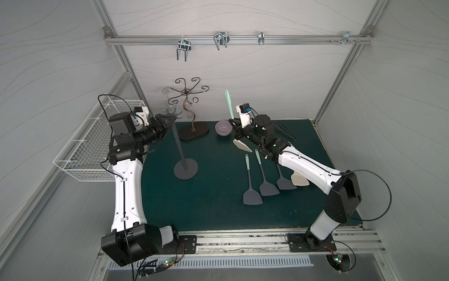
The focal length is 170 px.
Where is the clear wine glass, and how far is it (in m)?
(166, 90), 0.937 m
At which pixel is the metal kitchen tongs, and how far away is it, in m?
(295, 138), 1.143 m
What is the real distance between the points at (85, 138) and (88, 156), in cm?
7.2
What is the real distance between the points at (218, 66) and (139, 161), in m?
0.659
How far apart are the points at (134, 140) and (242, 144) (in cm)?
44.0
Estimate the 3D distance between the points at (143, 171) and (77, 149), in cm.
41.8
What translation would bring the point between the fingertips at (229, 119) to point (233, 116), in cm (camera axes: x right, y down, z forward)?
1.7, -1.3, -1.7
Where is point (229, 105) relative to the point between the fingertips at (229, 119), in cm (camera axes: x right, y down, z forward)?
-0.3, -5.8, -4.3
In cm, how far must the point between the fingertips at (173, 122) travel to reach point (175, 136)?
9.8
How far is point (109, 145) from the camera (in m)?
0.511
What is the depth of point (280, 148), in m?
0.595
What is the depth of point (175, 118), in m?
0.666
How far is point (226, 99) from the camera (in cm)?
71.5
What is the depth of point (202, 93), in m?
0.893
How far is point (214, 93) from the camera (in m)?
1.137
